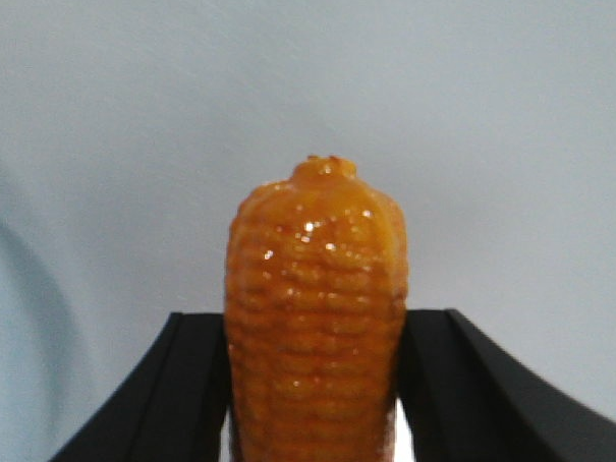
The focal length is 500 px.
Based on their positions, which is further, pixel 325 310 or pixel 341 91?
pixel 341 91

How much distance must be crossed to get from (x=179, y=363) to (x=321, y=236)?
35 mm

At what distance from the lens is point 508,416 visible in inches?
3.08

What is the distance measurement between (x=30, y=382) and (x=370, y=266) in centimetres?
14.8

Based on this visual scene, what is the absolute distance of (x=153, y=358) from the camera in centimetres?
9.3

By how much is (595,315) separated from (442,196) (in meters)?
0.068

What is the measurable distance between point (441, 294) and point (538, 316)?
0.115ft

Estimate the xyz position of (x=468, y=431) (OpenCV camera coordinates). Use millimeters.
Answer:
(25, 31, 80)

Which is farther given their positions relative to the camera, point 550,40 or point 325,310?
point 550,40

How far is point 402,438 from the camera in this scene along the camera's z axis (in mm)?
180

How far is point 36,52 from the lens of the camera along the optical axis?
17.7 centimetres

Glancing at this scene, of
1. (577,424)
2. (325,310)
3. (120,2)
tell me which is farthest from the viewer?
(120,2)

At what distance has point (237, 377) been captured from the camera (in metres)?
0.101

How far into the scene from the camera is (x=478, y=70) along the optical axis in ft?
0.584

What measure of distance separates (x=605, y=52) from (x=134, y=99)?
0.168 metres

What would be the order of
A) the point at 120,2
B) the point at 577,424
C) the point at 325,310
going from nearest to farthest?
the point at 577,424 < the point at 325,310 < the point at 120,2

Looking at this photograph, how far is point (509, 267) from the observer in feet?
0.592

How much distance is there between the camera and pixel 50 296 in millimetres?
180

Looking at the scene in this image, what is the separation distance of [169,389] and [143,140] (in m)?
0.115

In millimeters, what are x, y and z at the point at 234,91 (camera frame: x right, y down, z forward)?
(-26, -50, 178)

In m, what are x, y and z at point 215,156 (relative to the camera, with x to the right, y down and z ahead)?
(-0.033, -0.027, 0.179)

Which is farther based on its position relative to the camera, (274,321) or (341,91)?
(341,91)

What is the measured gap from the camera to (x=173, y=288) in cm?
18.1
